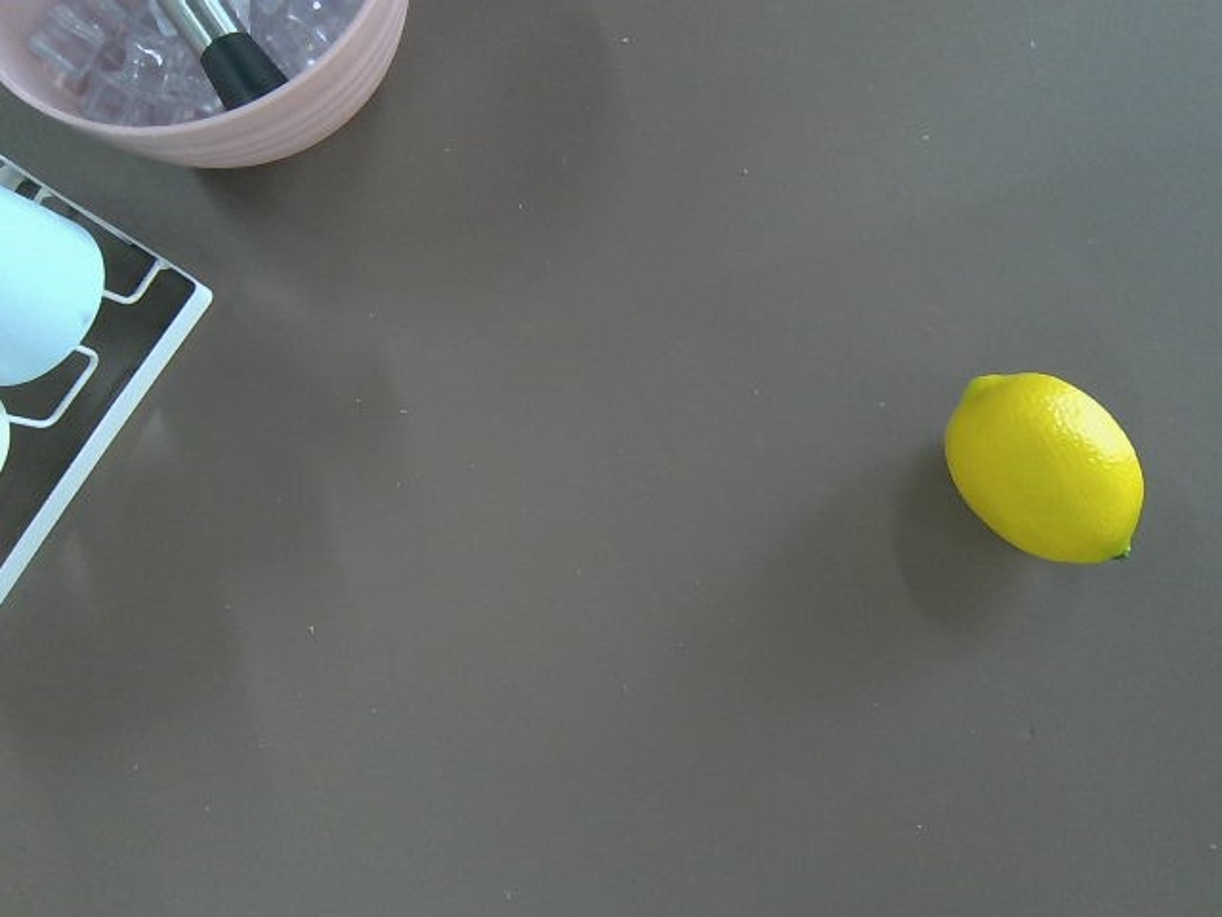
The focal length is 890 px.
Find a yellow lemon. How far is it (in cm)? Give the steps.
Position in the image: (1041, 459)
Edges: (1010, 544), (1085, 393)
Apparent span = sqrt((1085 - 1010)**2 + (544 - 393)**2) = 169 px
True span ~ 6.8 cm
Depth = focal length * true span / apparent span = 890 * 6.8 / 169 = 35.8 cm
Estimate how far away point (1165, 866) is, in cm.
37.8
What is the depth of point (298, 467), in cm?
43.0
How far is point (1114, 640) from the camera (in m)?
0.39
